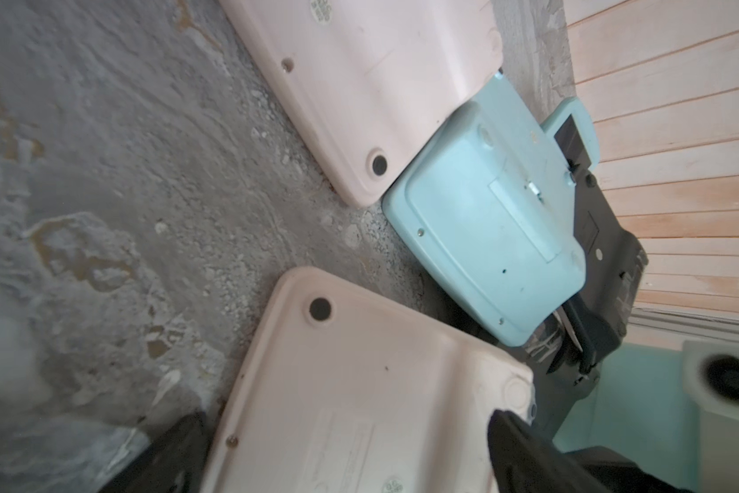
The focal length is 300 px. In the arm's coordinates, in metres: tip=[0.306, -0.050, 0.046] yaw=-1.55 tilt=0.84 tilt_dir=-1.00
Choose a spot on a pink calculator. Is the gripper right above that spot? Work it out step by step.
Pink calculator: at (344, 397)
Where the gripper would land: (327, 409)
Offset right in the image ≈ 0.006 m
Offset up in the image ≈ 0.002 m
Image right, in the arm's axes = (cos(yaw), sin(yaw)) = (cos(-1.55), sin(-1.55)) = (0.021, -1.000)
Image up, in the arm's axes = (-sin(yaw), cos(yaw)) = (1.000, 0.021)
Move = offset right × image right + offset up × image up = 0.006 × (0.021, -1.000) + 0.002 × (1.000, 0.021) = (0.002, -0.006) m
New position = tip + move = (0.306, -0.050) + (0.002, -0.006) = (0.308, -0.056) m
Length of the move = √(0.002² + (-0.006)²) = 0.006 m
Lined up (within 0.02 m)? 0.006 < 0.02, so yes
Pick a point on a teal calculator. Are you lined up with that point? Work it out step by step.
Teal calculator: at (483, 240)
Where the gripper would land: (327, 409)
Offset right in the image ≈ 0.089 m
Offset up in the image ≈ 0.052 m
Image right, in the arm's axes = (cos(yaw), sin(yaw)) = (cos(-1.55), sin(-1.55)) = (0.021, -1.000)
Image up, in the arm's axes = (-sin(yaw), cos(yaw)) = (1.000, 0.021)
Move = offset right × image right + offset up × image up = 0.089 × (0.021, -1.000) + 0.052 × (1.000, 0.021) = (0.054, -0.088) m
New position = tip + move = (0.306, -0.050) + (0.054, -0.088) = (0.360, -0.138) m
Length of the move = √(0.054² + (-0.088)²) = 0.103 m
Lined up (within 0.02 m)? 0.103 ≥ 0.02, so no
